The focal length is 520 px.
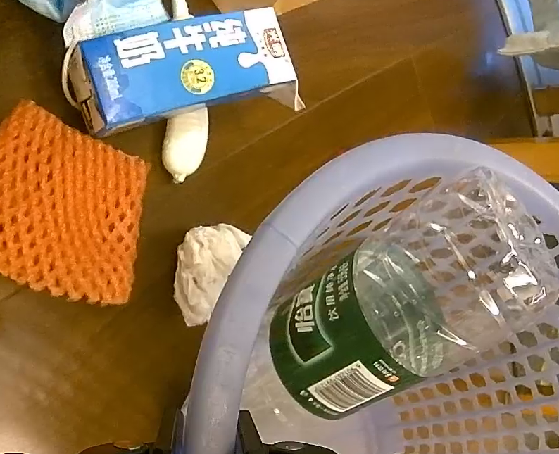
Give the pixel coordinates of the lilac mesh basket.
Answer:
[228,317]

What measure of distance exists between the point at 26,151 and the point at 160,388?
162mm

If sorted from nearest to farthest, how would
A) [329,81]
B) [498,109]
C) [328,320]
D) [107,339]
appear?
[328,320]
[107,339]
[329,81]
[498,109]

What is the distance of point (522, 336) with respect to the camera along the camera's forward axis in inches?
9.08

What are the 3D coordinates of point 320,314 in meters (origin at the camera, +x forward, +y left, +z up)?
(0.186, -0.015, -0.031)

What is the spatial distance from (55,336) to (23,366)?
0.024 meters

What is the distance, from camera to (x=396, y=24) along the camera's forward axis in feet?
1.673

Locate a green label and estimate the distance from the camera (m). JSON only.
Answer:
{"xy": [331, 341], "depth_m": 0.181}

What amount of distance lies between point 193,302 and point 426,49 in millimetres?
421

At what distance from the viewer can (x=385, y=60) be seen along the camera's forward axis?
0.491m

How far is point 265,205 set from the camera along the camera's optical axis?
36.7 cm

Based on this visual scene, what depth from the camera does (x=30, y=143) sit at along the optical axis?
228mm

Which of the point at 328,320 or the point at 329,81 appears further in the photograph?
the point at 329,81

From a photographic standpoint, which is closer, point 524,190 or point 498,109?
point 524,190

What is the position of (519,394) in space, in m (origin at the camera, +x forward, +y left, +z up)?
(0.236, -0.123, -0.078)

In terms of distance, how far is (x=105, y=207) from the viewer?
0.850ft

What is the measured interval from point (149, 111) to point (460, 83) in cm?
48.5

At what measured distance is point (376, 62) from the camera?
1.570ft

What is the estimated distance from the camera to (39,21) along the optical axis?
25.0 centimetres
